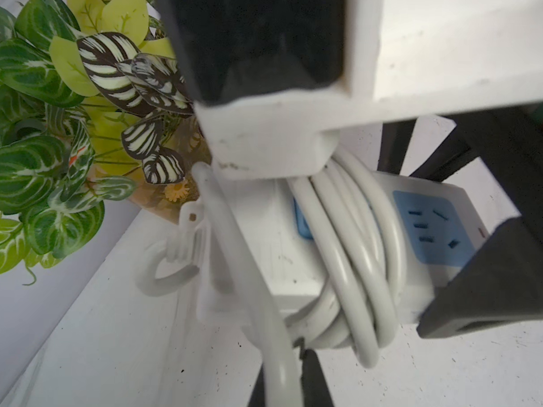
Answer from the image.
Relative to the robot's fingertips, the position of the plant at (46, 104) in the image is higher.
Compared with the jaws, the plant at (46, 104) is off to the left.
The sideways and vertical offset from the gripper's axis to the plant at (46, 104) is 17.0 cm left and 4.7 cm up.
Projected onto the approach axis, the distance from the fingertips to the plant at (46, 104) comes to 15.0 cm.
